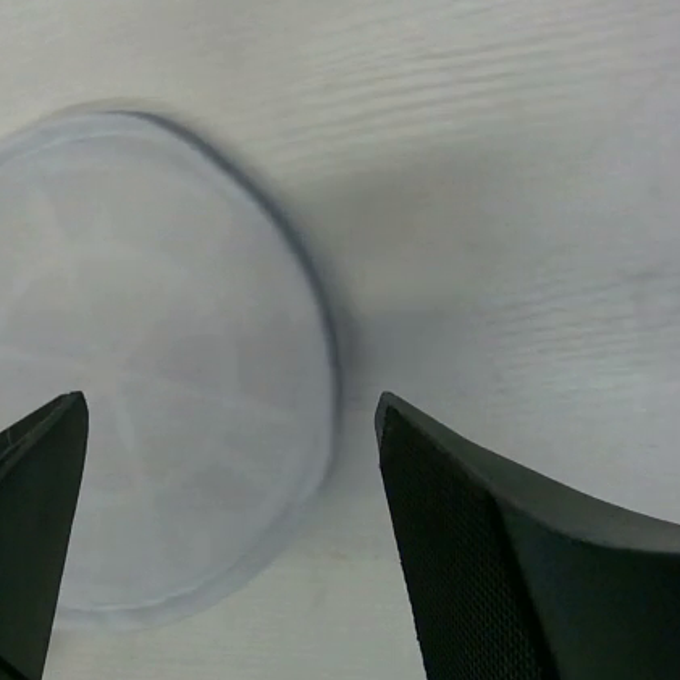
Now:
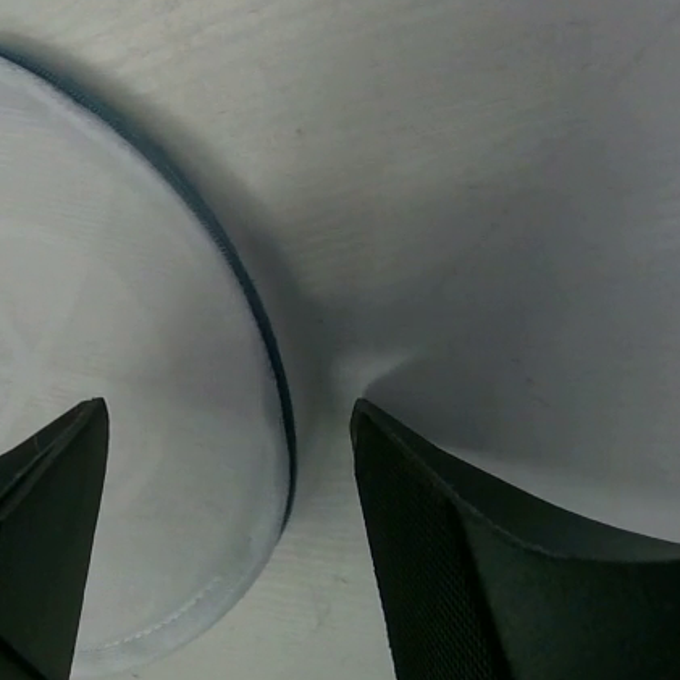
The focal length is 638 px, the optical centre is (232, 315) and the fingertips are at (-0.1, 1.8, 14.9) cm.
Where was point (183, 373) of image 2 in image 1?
[248, 379]
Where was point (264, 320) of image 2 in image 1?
[333, 340]
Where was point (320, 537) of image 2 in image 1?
[334, 527]
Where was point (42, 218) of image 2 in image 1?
[155, 246]
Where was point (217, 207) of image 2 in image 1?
[312, 251]
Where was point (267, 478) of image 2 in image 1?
[306, 475]
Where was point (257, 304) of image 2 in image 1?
[330, 326]
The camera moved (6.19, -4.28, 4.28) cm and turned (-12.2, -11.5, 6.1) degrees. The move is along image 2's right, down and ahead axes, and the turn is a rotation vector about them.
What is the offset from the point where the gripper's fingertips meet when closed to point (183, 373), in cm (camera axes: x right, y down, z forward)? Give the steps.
In image 1: (248, 379)
Lens distortion: small
With the camera's turn undone = (248, 379) rotated by (12.2, 11.5, -6.1) degrees = (379, 233)
Shift in x = 379 - 183 = 196 px
Pixels from centre = 379 - 232 = 147 px
Depth = (focal length * move right - pixels from centre * move ahead) / shift = (638 * 6.19 - 147 * 4.28) / 196 = (3949.22 - 629.16) / 196 = 3320.06 / 196 = 16.9 cm
Right of the camera = (x - centre x) * depth / focal length = (183 - 232) * 16.9 / 638 = -1.3 cm
Down from the camera = (y - centre y) * depth / focal length = (373 - 315) * 16.9 / 638 = 1.5 cm
Offset = (right, down, depth) - fingertips = (-1.3, 1.5, 16.9) - (-0.1, 1.8, 14.9) = (-1.2, -0.3, 2.0) cm
Would closing now pinch that exact spot? maybe
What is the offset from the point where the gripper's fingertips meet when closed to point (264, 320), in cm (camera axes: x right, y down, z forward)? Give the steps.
In image 1: (333, 340)
Lens distortion: small
With the camera's turn undone = (333, 340) rotated by (12.2, 11.5, -6.1) degrees = (468, 181)
Shift in x = 468 - 264 = 204 px
Pixels from centre = 468 - 232 = 236 px
Depth = (focal length * move right - pixels from centre * move ahead) / shift = (638 * 6.19 - 236 * 4.28) / 204 = (3949.22 - 1010.08) / 204 = 2939.14 / 204 = 14.4 cm
Right of the camera = (x - centre x) * depth / focal length = (264 - 232) * 14.4 / 638 = 0.7 cm
Down from the camera = (y - centre y) * depth / focal length = (320 - 315) * 14.4 / 638 = 0.1 cm
Offset = (right, down, depth) - fingertips = (0.7, 0.1, 14.4) - (-0.1, 1.8, 14.9) = (0.8, -1.7, -0.5) cm
Would closing now pinch that exact spot? maybe
